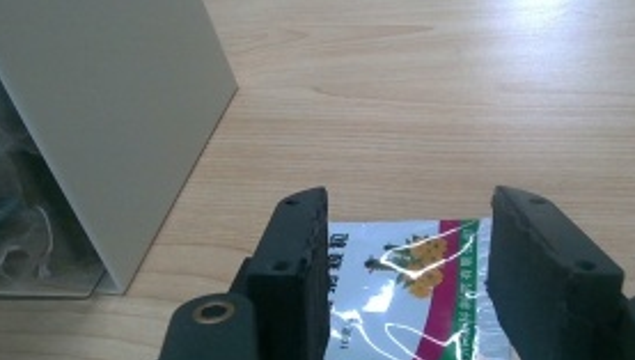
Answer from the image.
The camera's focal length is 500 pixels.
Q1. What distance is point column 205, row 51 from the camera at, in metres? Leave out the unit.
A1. 0.244

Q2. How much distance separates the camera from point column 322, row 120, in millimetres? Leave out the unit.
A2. 240

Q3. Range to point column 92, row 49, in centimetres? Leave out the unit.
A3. 18.0

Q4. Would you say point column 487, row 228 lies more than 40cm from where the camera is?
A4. No

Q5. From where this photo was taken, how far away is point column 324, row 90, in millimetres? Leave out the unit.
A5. 256

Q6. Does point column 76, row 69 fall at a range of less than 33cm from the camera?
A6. Yes

